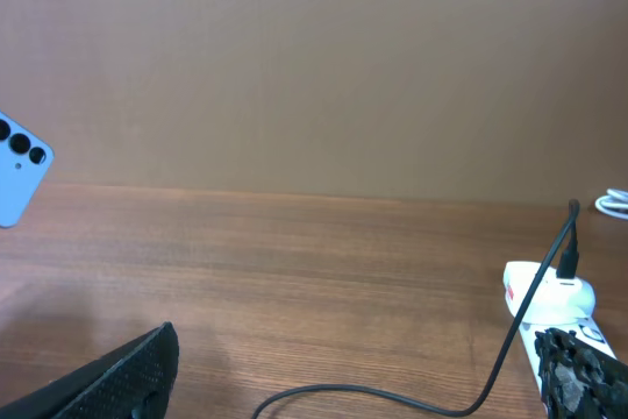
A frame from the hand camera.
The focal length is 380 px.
fingertip-to-phone distance (mm) = 311
